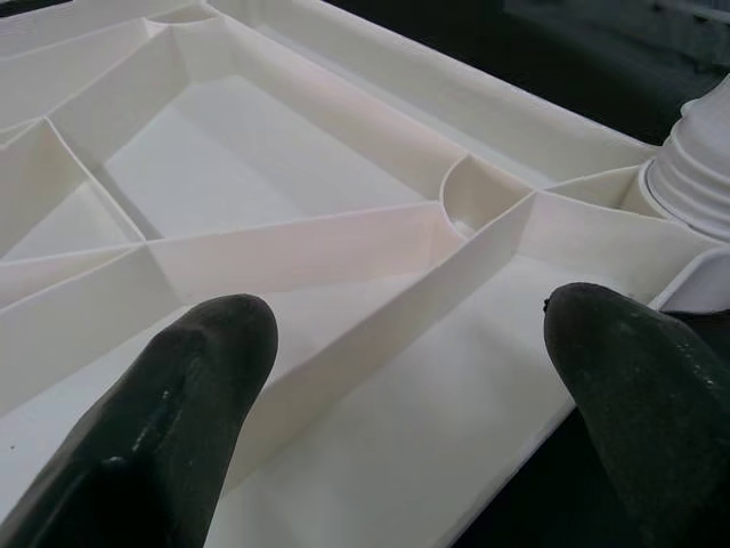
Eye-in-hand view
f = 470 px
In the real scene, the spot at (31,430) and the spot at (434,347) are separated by 5.3 in, point to point.
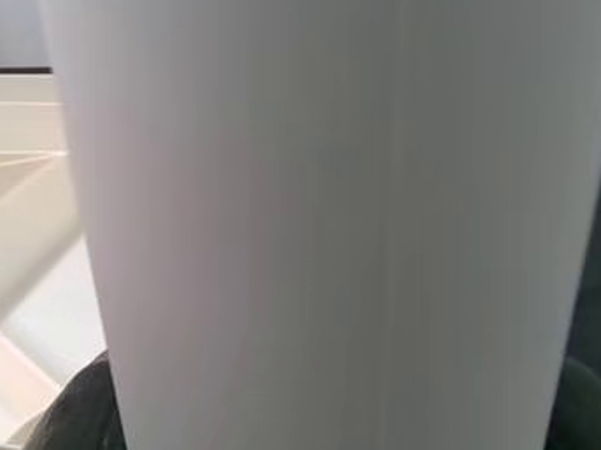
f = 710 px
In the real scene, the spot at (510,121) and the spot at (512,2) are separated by 0.3 in, point to point.
